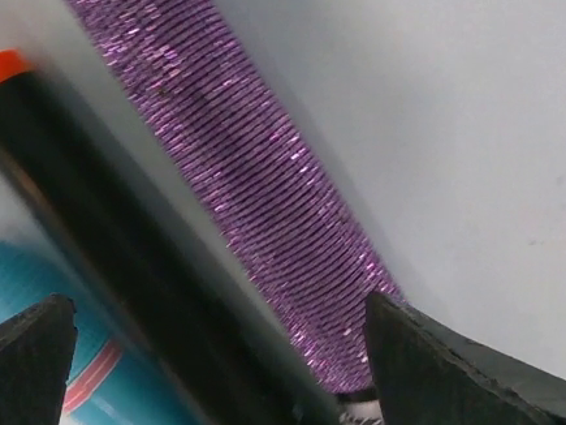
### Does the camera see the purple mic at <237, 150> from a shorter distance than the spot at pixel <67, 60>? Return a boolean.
True

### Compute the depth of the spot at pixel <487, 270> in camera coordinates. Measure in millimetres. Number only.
209

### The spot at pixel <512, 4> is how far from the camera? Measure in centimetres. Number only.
17.7

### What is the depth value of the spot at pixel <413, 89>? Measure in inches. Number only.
7.4

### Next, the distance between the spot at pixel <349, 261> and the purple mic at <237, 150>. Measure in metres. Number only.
0.050

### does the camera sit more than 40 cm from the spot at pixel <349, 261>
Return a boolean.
False

